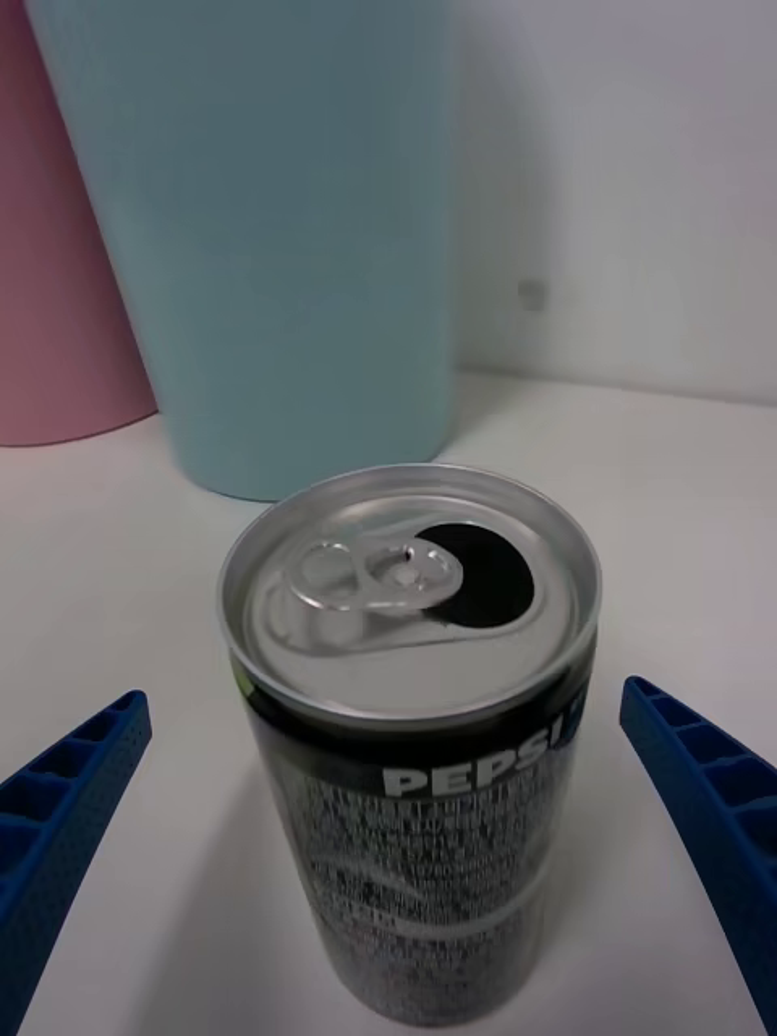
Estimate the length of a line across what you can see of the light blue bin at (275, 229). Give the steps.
Physical size ≈ 13.9 cm
Opposite edges: (109, 249), (447, 249)
Size in the image = 447 - 109 = 338 px
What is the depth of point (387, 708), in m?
0.072
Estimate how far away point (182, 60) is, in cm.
19.4
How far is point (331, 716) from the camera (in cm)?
7.3
